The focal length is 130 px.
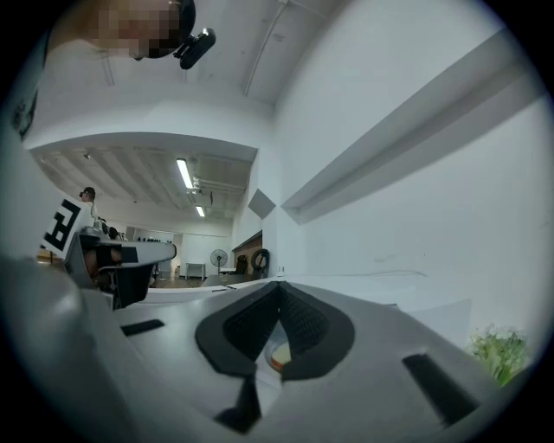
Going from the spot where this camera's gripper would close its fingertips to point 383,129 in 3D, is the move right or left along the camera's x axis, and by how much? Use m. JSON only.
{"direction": "right", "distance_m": 0.384}

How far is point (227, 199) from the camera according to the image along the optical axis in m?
4.582

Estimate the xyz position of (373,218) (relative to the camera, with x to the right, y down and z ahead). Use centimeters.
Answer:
(40.9, 0.1, 48.2)

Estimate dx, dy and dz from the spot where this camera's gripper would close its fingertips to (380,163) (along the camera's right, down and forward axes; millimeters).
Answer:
(451, -287, 346)

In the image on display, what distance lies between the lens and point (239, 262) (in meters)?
3.105

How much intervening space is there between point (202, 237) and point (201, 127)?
19.307 feet

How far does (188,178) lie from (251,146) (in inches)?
97.40

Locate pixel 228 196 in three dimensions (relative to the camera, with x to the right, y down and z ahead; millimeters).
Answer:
(-1724, -751, 4387)

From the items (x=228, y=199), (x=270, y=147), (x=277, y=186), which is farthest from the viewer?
(x=228, y=199)

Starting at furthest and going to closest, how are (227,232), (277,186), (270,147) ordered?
(227,232), (270,147), (277,186)

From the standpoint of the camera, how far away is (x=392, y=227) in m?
0.402

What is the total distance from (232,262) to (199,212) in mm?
2817

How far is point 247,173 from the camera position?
10.383ft

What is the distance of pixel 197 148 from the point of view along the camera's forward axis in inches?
45.35

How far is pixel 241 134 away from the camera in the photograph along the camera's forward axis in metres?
1.199

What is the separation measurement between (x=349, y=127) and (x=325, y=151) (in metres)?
0.162

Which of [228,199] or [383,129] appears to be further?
[228,199]

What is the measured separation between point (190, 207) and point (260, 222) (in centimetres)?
602.8

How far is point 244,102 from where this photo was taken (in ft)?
4.427

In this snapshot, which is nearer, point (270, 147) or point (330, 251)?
point (330, 251)

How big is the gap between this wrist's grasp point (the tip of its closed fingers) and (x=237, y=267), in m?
3.330

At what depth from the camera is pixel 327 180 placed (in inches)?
26.41

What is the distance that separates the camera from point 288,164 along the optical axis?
94.3 cm

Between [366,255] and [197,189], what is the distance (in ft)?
12.624

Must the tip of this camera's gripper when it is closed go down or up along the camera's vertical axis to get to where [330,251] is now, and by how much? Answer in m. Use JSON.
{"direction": "down", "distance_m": 0.136}

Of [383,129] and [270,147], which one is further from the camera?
[270,147]

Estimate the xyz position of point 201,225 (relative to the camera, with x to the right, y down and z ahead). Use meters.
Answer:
(-3.785, 0.360, 5.968)
